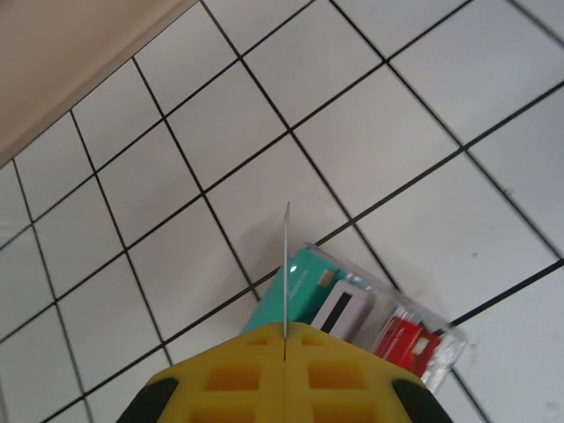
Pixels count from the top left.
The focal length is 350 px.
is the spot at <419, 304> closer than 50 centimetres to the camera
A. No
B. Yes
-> B
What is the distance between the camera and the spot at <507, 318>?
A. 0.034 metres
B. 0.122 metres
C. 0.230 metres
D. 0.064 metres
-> C
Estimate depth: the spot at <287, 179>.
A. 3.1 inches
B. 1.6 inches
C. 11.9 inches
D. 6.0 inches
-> C
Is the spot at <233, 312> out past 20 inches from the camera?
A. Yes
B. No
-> B
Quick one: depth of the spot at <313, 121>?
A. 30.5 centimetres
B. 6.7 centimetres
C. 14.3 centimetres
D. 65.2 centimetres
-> A
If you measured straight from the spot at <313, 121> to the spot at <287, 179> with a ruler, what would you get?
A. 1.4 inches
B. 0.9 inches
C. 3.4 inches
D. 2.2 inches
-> D
